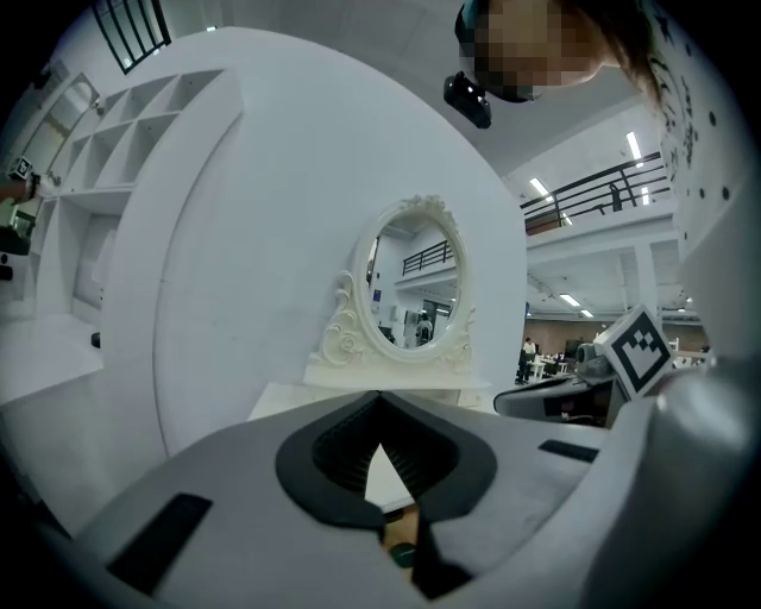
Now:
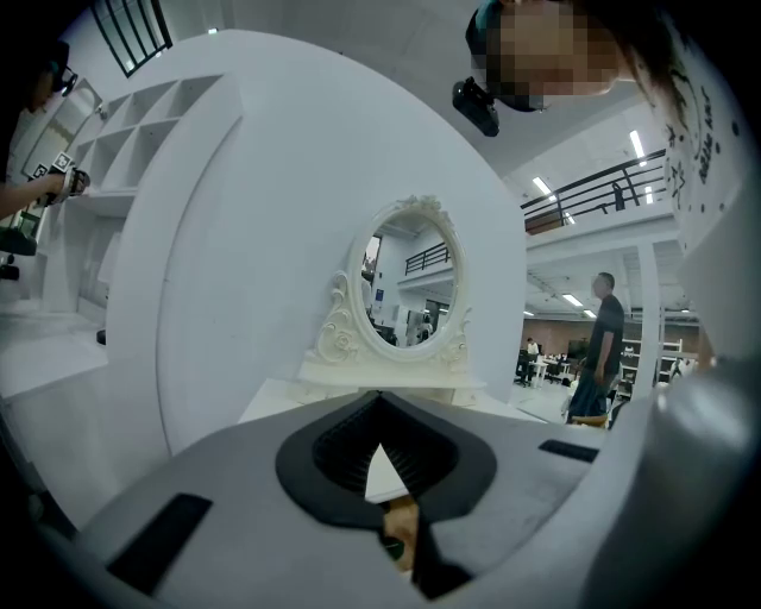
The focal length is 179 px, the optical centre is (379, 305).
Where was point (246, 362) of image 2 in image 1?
[248, 365]
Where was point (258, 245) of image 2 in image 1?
[259, 244]
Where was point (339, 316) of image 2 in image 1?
[344, 318]
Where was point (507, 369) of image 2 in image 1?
[508, 369]
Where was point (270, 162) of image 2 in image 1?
[271, 159]
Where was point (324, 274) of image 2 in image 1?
[327, 274]
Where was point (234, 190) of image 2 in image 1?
[235, 188]
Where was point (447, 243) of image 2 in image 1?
[450, 242]
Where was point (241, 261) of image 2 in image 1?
[242, 260]
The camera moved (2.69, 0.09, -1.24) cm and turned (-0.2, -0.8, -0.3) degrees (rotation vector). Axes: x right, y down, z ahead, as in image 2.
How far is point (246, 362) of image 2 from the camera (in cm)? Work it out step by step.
Match in image 1: (248, 365)
Lens distortion: too large to triangulate
Estimated depth ≈ 53.9 cm
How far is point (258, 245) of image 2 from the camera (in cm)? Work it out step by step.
Match in image 1: (259, 244)
Lens distortion: too large to triangulate
Estimated depth ≈ 55.3 cm
